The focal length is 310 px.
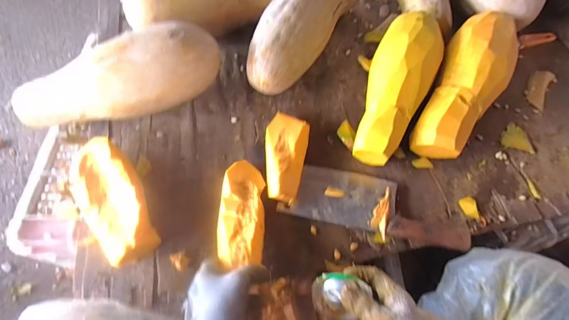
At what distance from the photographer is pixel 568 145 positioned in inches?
22.22

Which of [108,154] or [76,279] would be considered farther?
[108,154]

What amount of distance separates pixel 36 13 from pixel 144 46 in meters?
1.27

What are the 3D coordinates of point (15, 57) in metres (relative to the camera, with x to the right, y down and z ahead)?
(-1.024, -0.390, 1.177)

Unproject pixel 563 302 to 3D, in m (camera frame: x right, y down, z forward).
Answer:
(0.309, 0.158, 0.343)

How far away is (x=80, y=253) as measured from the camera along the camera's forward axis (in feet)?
1.55

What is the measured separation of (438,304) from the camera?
42.5 cm

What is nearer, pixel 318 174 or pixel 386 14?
pixel 318 174

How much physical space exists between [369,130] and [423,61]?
149 mm

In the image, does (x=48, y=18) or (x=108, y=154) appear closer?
(x=108, y=154)

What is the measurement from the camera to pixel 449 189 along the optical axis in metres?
0.53

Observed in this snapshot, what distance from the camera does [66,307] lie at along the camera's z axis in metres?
0.37

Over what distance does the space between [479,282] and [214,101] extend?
51.5cm

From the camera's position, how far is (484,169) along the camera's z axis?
54.4 cm

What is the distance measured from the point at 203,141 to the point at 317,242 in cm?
27.2

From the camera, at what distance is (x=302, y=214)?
1.653ft

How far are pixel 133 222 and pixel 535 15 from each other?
0.81 metres

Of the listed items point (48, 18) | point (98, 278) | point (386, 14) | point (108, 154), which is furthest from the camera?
point (48, 18)

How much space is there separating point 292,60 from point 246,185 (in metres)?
0.23

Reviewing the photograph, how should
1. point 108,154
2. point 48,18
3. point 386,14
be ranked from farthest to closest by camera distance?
point 48,18 > point 386,14 > point 108,154

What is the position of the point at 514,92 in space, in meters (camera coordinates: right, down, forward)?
(0.464, -0.136, 0.626)

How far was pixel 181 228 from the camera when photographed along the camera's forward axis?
498 mm

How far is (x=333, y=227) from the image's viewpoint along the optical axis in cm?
49.9
